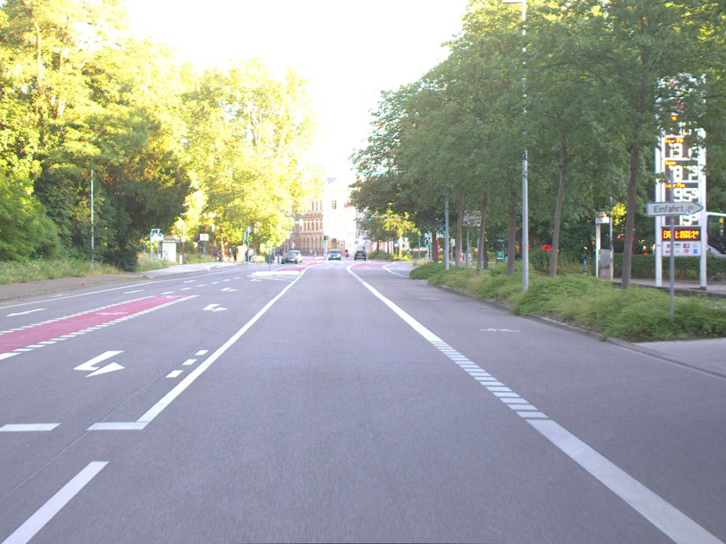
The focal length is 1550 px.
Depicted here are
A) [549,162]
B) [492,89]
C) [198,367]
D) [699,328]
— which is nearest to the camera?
[198,367]

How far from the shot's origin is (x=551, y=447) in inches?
475

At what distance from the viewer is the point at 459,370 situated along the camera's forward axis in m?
19.9

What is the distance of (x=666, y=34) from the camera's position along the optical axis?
97.1ft

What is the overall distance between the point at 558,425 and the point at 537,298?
83.6ft

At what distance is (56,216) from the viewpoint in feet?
252

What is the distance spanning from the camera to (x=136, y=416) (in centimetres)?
1393

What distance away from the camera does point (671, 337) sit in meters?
26.4

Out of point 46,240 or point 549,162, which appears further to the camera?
point 46,240

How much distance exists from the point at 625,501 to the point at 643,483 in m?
0.79

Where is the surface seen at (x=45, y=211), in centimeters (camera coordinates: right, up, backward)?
(-1578, 298, -7720)

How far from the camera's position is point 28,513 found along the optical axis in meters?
8.84

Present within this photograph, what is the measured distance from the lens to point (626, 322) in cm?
2809

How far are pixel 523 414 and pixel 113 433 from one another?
4013 mm

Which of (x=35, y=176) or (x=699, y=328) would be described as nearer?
(x=699, y=328)

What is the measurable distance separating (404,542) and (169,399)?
7.66m

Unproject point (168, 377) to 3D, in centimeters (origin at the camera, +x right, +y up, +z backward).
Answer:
(-227, -122, -1812)

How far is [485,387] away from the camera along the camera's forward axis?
57.1 feet

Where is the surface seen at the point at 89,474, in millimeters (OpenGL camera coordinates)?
(-1830, -1345, -10380)

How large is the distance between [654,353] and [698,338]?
239 centimetres

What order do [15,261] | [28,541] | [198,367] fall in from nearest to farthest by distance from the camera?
[28,541] → [198,367] → [15,261]

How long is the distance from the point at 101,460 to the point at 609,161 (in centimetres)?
2931
